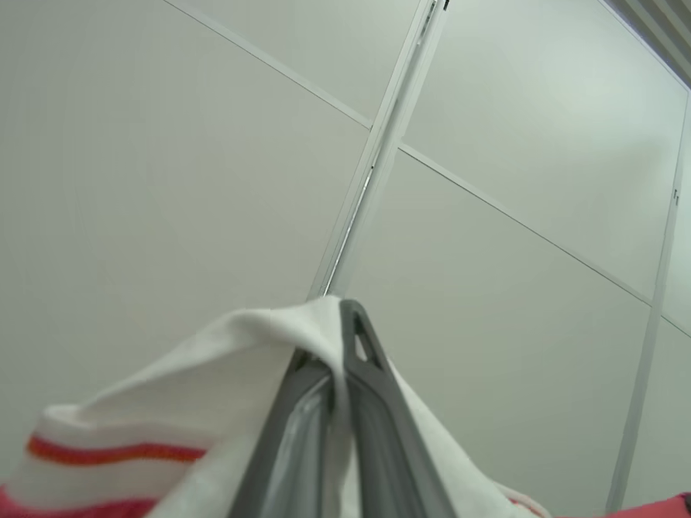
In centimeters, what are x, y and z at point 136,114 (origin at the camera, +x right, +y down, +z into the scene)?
(-34.1, -23.7, 62.6)

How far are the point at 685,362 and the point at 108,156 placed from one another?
5.693 feet

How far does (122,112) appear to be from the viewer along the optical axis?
61.8cm

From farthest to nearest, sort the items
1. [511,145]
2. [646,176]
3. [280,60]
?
[646,176]
[511,145]
[280,60]

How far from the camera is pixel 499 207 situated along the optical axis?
93.2cm

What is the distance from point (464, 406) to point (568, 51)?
1011 mm

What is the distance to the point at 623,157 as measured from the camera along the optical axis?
3.783ft

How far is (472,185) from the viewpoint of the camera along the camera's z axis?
35.55 inches

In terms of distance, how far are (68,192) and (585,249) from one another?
1198mm

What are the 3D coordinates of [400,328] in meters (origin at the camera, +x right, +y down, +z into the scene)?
(0.117, 0.149, 0.799)

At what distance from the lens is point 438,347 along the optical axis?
83.5 cm

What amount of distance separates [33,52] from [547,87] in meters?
1.12

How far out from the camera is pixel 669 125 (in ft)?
4.19

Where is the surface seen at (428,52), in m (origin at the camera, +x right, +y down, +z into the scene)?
(0.186, -0.461, 0.867)

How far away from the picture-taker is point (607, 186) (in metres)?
1.11

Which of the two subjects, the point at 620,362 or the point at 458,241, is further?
the point at 620,362

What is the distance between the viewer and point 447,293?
856 millimetres

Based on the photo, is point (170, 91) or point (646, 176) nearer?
point (170, 91)

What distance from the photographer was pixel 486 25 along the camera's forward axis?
0.95 meters

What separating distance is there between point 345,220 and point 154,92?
397 millimetres

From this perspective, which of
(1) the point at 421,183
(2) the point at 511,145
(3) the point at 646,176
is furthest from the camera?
(3) the point at 646,176

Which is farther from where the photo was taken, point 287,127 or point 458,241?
point 458,241

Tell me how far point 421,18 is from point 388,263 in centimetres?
56.1
